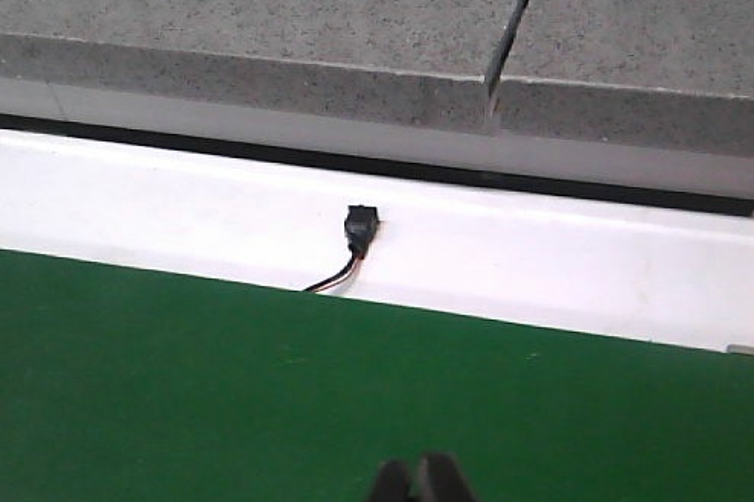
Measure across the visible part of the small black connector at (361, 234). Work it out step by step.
Actual size ≈ 3.6 cm
Edge pixels: (361, 206), (361, 257)
Size in pixels = 257 − 206 = 51 px
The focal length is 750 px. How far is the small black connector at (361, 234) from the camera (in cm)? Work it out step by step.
Distance = focal length × actual size ÷ size in pixels = 750 × 3.6 ÷ 51 = 52.9 cm
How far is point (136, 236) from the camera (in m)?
0.539
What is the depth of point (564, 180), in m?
0.528
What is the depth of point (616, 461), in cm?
31.7
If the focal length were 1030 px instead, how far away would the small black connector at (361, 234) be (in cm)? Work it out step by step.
Distance = focal length × actual size ÷ size in pixels = 1030 × 3.6 ÷ 51 = 72.7 cm
